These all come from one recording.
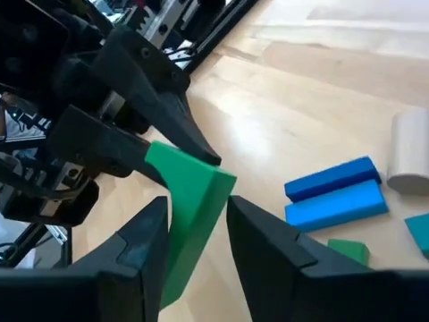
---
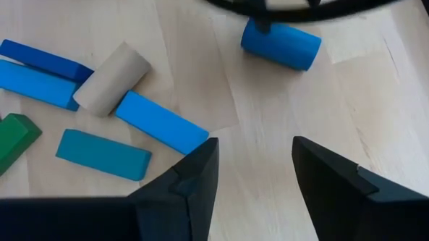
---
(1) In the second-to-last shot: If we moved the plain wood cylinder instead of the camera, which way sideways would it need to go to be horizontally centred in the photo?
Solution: Left.
